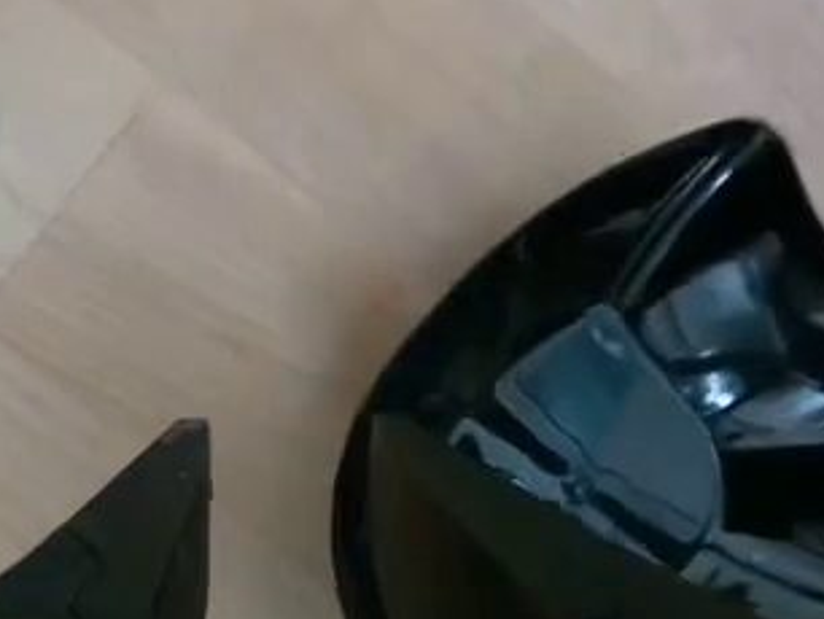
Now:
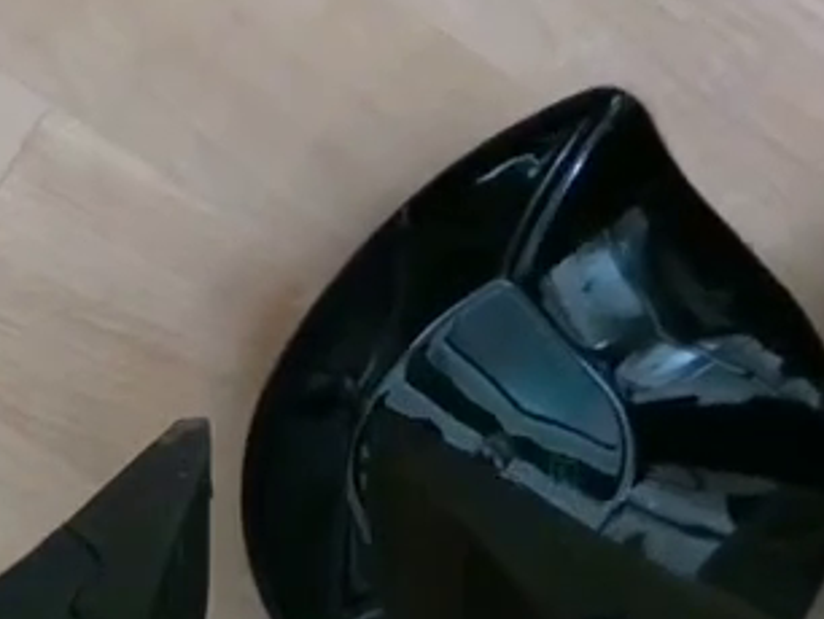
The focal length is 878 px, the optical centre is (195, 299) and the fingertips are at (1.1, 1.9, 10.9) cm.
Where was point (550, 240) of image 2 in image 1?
[664, 269]
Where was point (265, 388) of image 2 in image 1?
[368, 395]
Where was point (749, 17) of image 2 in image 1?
out of view
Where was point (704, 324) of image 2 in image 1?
out of view
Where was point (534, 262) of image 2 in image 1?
[644, 290]
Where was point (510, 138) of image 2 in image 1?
[645, 161]
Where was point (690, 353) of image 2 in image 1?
[809, 402]
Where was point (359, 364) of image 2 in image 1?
[464, 380]
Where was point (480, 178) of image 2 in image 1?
[608, 199]
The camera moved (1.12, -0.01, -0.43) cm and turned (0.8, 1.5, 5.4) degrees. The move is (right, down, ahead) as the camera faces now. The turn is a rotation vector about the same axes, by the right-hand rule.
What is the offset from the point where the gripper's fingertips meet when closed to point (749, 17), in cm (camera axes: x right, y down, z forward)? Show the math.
Match in image 1: out of view, so can't triangulate
Estimated depth ≈ 16.0 cm
Right of the camera = (x - centre x) × depth / focal length = (749 - 195) × 16.0 / 878 = 10.1 cm
Down from the camera = (y - centre y) × depth / focal length = (17 - 299) × 16.0 / 878 = -5.1 cm
Offset = (right, down, depth) - fingertips = (10.1, -5.1, 16.0) - (1.1, 1.9, 10.9) = (9.0, -7.0, 5.1) cm
If I closed now, would that point be between the fingertips? no
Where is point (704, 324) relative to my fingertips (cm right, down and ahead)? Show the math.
Match in image 1: out of view, so can't triangulate
Estimated depth ≈ 12.9 cm
Right of the camera = (x - centre x) × depth / focal length = (704 - 195) × 12.9 / 878 = 7.5 cm
Down from the camera = (y - centre y) × depth / focal length = (324 - 299) × 12.9 / 878 = 0.4 cm
Offset = (right, down, depth) - fingertips = (7.5, 0.4, 12.9) - (1.1, 1.9, 10.9) = (6.4, -1.5, 2.0) cm
If I closed now, would that point be between the fingertips? no
